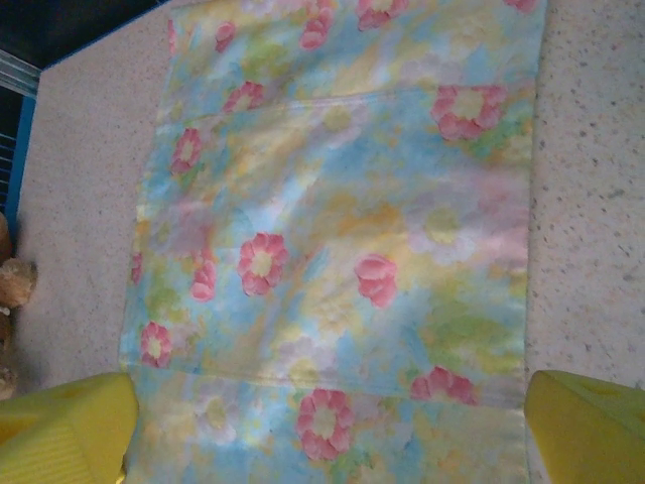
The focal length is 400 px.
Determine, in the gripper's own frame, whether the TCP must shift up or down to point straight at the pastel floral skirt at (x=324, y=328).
Go down.

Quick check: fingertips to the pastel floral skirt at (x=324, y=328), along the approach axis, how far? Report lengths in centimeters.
Looks like 15.8cm.

